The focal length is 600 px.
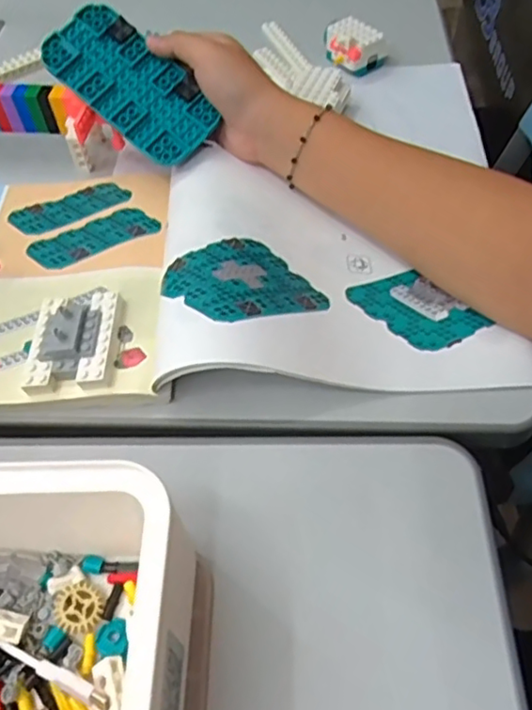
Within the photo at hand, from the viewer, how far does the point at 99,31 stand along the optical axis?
424mm

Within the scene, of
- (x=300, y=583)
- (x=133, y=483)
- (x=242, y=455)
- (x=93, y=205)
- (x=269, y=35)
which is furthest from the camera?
(x=269, y=35)

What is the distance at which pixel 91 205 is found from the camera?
17.25 inches

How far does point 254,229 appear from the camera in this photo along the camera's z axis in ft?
1.270

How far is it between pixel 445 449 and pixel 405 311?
0.098 meters

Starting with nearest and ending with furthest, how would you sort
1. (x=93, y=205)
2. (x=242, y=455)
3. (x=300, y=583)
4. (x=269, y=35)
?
(x=300, y=583) < (x=242, y=455) < (x=93, y=205) < (x=269, y=35)

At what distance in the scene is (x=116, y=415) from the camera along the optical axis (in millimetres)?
349

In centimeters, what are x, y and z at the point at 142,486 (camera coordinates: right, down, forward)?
(-4.7, 5.0, 23.5)

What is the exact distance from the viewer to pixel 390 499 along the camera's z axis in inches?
12.34

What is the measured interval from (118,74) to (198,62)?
2.57 inches

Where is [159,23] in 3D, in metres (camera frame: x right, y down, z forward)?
(-0.130, -0.404, 0.728)

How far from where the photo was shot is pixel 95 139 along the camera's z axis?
49.9cm

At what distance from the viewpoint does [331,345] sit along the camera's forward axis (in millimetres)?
352

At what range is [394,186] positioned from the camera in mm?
373

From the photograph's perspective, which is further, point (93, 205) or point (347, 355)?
point (93, 205)

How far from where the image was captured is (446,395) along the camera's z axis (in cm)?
34.6

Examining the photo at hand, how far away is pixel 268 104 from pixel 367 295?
5.58 inches

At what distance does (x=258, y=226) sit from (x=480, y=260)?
14.0 cm

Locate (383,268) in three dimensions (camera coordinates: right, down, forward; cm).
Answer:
(8.0, -5.9, 40.7)

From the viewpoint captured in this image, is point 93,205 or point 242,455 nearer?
point 242,455

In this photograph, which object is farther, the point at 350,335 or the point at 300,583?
the point at 350,335

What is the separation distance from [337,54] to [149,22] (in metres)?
0.308

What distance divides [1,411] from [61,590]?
0.118 metres
